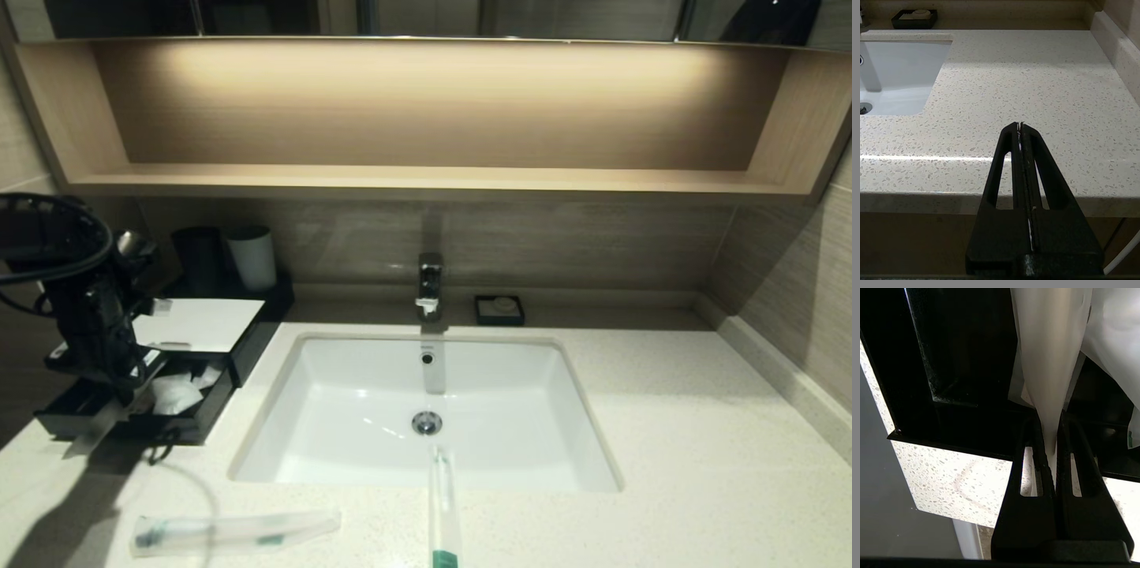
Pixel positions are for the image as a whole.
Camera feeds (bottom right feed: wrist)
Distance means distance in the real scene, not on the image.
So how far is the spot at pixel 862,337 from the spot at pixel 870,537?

About 125.1cm.

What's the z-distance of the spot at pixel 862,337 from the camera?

About 13.1cm.

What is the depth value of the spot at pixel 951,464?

About 25.3cm.

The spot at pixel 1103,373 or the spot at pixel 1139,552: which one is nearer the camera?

The spot at pixel 1103,373.

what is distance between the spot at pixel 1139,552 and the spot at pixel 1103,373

About 20.4cm.

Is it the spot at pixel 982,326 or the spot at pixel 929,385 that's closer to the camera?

The spot at pixel 982,326.

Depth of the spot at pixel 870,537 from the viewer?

About 115.8cm.

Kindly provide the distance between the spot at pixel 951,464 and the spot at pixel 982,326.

About 14.6cm.

